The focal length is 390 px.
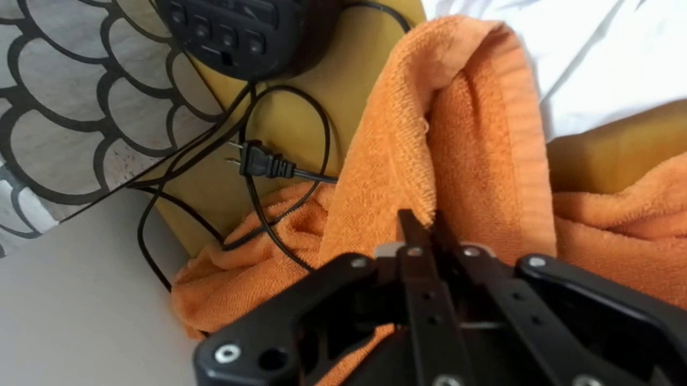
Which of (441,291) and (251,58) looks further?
(251,58)

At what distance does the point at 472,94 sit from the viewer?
18.7 centimetres

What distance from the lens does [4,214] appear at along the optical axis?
191 millimetres

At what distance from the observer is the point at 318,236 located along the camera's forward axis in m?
0.278

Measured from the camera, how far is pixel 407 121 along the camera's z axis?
0.548ft

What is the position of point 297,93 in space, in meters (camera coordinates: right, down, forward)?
(-0.031, -0.064, 0.249)

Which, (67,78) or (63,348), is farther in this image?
(63,348)

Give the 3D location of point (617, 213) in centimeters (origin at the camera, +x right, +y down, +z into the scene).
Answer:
(13.4, 0.9, 19.4)

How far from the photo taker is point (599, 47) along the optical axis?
0.163 metres

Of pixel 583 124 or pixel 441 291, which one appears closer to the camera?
pixel 441 291

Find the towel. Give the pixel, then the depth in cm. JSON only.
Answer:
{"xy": [381, 177], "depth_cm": 18.0}

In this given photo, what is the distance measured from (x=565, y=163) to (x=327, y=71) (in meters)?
0.144

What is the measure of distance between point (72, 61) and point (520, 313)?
23.3cm

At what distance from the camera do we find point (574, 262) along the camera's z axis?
190mm

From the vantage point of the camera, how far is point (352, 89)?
236mm

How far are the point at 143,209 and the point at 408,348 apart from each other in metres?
0.379

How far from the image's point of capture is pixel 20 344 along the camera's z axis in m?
0.303

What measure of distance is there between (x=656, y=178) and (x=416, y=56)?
0.128 m
